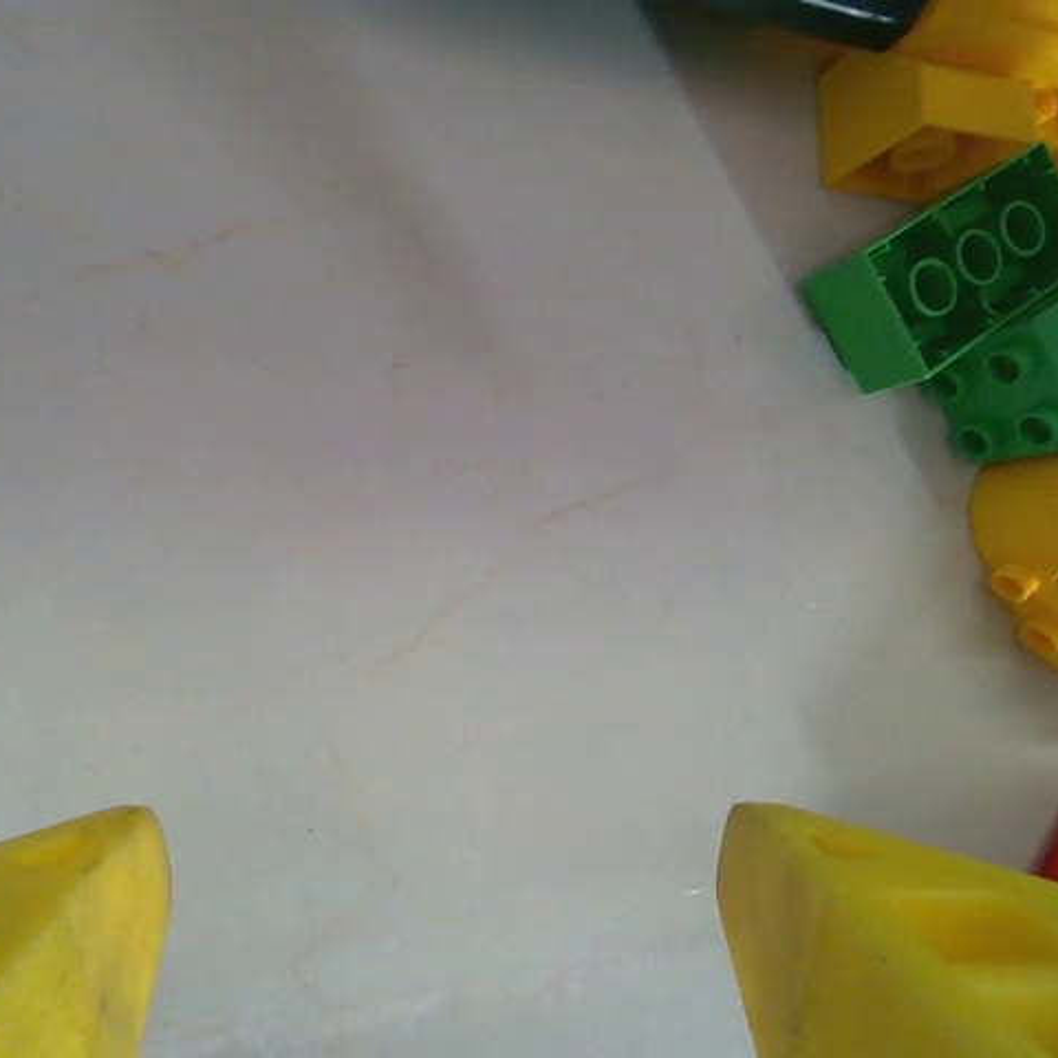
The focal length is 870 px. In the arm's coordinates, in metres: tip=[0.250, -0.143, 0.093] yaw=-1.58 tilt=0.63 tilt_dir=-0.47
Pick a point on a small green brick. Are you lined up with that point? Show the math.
Small green brick: pixel (997, 247)
Going straight down, the gripper lands at: (318, 749)
Offset right in the picture ≈ 0.150 m
Offset up in the picture ≈ 0.107 m
Picture right, in the arm's axes = (cos(yaw), sin(yaw)) = (cos(-1.58), sin(-1.58)) = (-0.009, -1.000)
Picture up, in the arm's axes = (-sin(yaw), cos(yaw)) = (1.000, -0.009)
Move = offset right * picture right + offset up * picture up = 0.150 * (-0.009, -1.000) + 0.107 * (1.000, -0.009) = (0.106, -0.151) m
Target = tip + move = (0.250, -0.143) + (0.106, -0.151) = (0.356, -0.294) m
Length of the move = sqrt(0.106^2 + (-0.151)^2) = 0.184 m
Lined up (within 0.02 m)? 0.184 >= 0.02, so no
